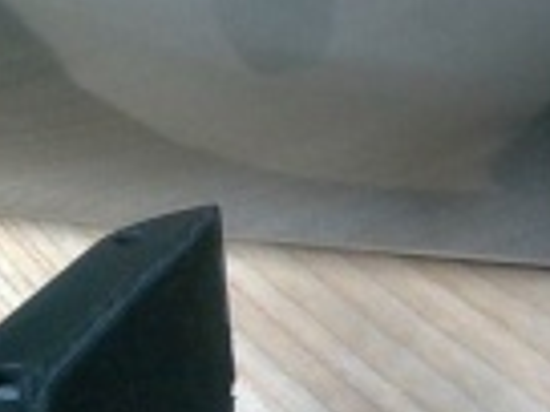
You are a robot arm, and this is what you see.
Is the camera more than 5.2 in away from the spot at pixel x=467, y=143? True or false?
False
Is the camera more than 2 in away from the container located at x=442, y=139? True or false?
True
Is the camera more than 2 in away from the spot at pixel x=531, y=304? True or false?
True
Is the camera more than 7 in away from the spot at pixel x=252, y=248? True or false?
False
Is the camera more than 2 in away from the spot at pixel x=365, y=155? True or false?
True
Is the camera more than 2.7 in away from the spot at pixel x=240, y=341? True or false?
True
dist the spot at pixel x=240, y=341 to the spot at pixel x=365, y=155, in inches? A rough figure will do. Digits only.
2
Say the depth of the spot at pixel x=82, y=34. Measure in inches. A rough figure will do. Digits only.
4
